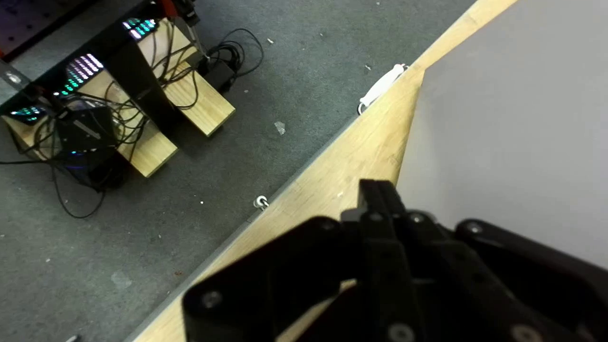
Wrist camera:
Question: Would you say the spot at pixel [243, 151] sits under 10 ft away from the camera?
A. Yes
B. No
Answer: A

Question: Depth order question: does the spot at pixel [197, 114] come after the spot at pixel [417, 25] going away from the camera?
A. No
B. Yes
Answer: A

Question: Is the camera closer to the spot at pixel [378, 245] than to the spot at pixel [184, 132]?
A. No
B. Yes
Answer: B

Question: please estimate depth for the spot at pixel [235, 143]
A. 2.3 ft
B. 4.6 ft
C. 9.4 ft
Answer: B

